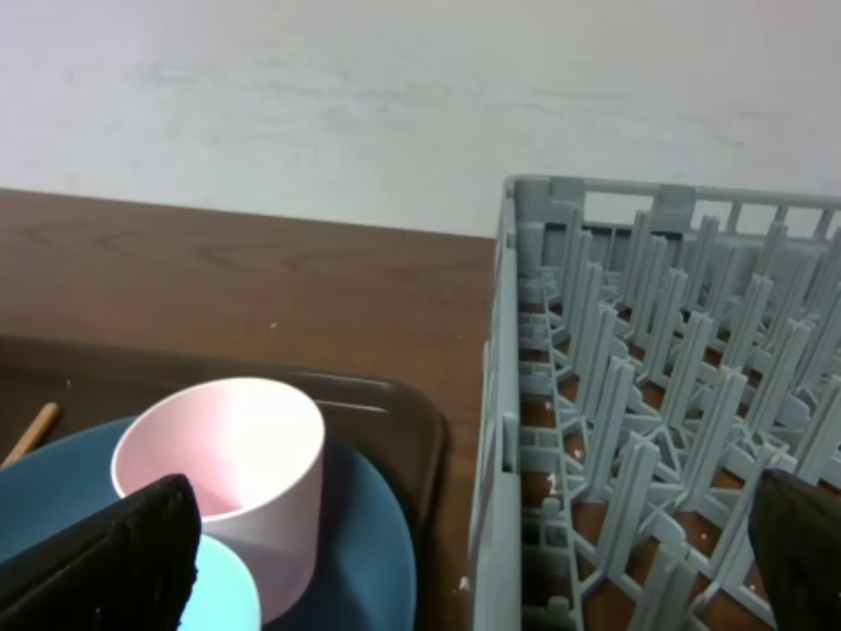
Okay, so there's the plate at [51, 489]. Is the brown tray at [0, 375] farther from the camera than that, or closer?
farther

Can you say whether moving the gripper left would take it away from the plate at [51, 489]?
no

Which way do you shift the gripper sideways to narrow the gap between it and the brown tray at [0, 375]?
left

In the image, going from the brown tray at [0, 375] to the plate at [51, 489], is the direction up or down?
down

